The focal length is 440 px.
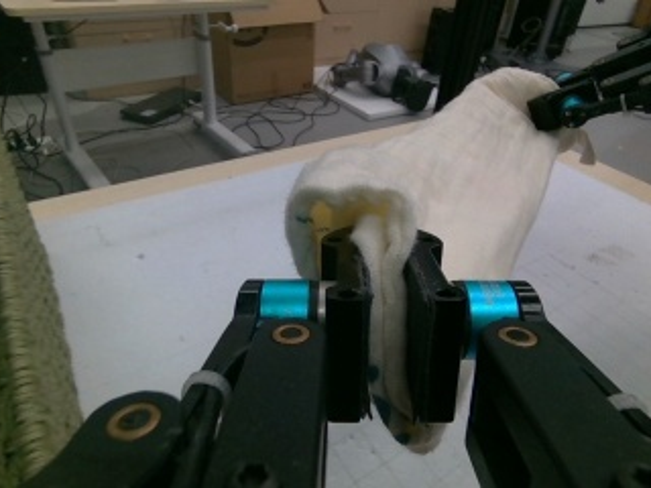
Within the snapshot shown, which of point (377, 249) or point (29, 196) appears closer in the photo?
point (377, 249)

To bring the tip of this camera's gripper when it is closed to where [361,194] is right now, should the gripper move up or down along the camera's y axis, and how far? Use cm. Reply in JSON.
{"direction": "up", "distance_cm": 1.9}

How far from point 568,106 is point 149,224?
0.35 m

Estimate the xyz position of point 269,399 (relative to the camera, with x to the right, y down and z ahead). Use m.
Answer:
(-0.007, 0.020, 0.056)

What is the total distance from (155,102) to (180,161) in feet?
1.88

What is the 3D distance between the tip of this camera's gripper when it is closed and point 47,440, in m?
0.10

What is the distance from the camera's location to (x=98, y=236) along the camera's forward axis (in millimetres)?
388

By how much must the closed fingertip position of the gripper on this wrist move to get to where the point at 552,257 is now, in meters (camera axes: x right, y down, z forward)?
(0.198, 0.005, 0.290)

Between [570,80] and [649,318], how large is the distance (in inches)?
8.10

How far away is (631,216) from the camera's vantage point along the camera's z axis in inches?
18.53

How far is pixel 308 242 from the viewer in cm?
11.5

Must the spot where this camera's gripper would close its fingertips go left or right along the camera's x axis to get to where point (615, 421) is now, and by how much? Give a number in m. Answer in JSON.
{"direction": "right", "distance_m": 0.023}

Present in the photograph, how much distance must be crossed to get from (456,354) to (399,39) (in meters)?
3.51

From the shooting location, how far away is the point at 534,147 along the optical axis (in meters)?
0.26

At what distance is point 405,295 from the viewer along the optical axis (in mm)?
94

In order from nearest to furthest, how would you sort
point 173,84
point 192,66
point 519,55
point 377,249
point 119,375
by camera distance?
point 377,249 → point 119,375 → point 192,66 → point 173,84 → point 519,55

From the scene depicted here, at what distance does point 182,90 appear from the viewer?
2.37 metres

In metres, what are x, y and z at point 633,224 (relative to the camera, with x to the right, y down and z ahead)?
(0.327, -0.021, 0.458)

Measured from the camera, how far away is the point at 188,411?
0.194 feet

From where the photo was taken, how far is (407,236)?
9.9cm

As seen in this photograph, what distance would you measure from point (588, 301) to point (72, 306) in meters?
0.40

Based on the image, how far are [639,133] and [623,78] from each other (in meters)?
2.86

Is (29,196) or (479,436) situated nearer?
(479,436)

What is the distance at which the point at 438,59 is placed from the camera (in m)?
2.98

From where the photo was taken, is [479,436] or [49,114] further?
[49,114]

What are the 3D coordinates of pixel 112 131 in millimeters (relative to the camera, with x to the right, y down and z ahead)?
(-1000, -532, 2092)

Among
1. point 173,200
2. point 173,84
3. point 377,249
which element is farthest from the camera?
point 173,84
